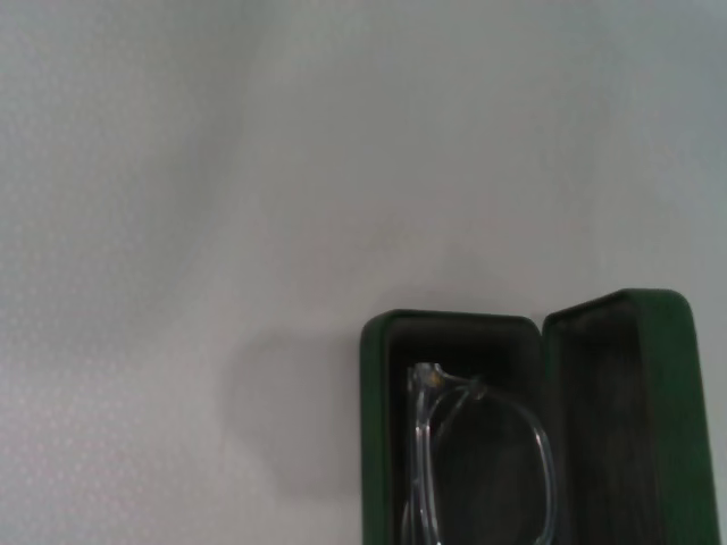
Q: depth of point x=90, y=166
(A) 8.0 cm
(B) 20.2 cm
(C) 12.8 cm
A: (B)
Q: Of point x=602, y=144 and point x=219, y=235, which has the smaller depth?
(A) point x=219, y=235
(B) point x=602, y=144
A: (A)
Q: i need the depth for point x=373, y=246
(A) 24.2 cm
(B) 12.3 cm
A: (A)
